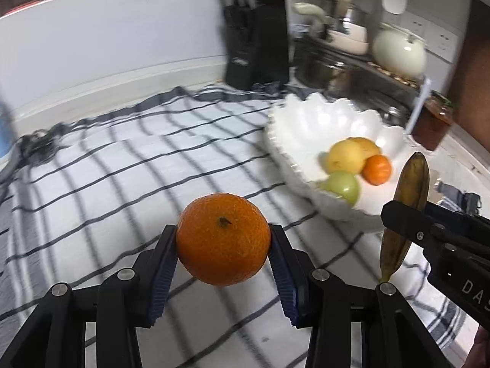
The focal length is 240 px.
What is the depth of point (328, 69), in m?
0.537
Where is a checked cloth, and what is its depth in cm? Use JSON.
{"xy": [74, 217], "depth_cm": 23.5}
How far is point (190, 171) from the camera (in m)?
0.310
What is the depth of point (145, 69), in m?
0.454
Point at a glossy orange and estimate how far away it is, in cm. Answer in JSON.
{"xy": [222, 232], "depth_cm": 9.7}
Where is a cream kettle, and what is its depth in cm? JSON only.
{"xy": [397, 50], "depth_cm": 39.9}
